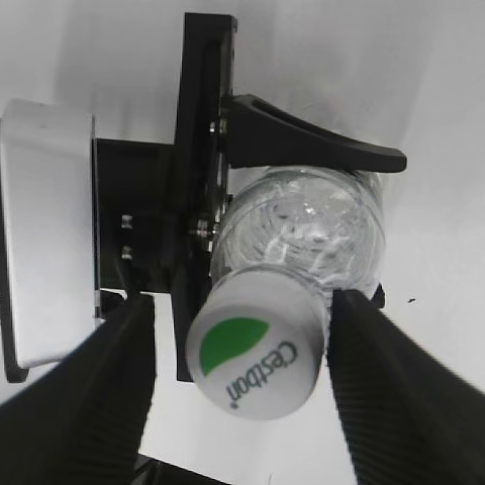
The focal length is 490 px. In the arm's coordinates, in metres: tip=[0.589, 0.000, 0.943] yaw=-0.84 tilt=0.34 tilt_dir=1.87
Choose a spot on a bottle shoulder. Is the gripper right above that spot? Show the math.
Bottle shoulder: pixel (301, 228)
Where the gripper would land: (243, 327)
Gap right in the picture ~ 0.005 m
Gap up in the picture ~ 0.010 m
Picture right, in the arm's axes = (cos(yaw), sin(yaw)) = (cos(-0.84), sin(-0.84)) = (0.667, -0.745)
Picture up, in the arm's axes = (-sin(yaw), cos(yaw)) = (0.745, 0.667)
Move = gap right * picture right + gap up * picture up = 0.005 * (0.667, -0.745) + 0.010 * (0.745, 0.667) = (0.011, 0.003) m
New position = tip + move = (0.589, 0.000) + (0.011, 0.003) = (0.600, 0.003) m
Length of the move = sqrt(0.011**2 + 0.003**2) = 0.011 m
Lined up (within 0.02 m)? 0.011 < 0.02, so yes
